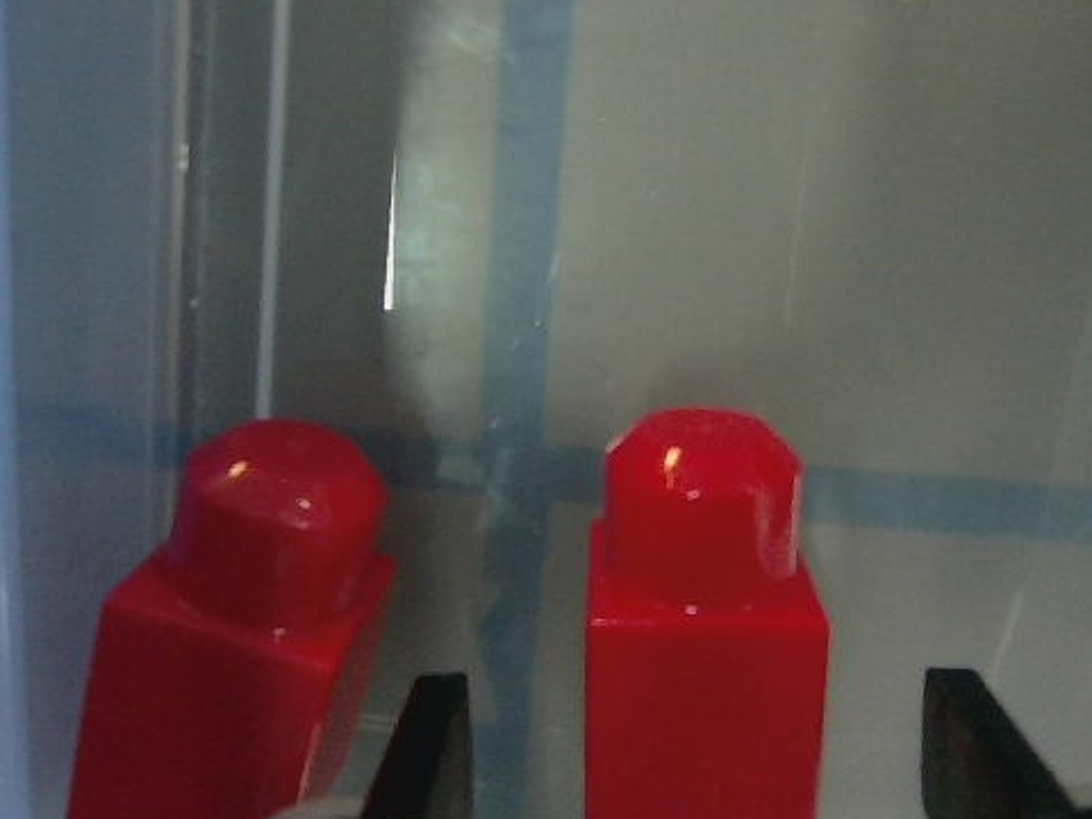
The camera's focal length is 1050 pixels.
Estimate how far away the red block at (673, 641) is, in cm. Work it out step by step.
Physical size ≈ 3.0 cm
Endpoints: (587, 639), (826, 645)
Size in pixels = √((826 - 587)² + (645 - 639)²) = 239 px
Depth = focal length × physical size / size in pixels = 1050 × 3.0 / 239 = 13.2 cm
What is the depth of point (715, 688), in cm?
13.3
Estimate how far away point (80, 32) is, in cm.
13.4
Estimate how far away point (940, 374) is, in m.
0.16
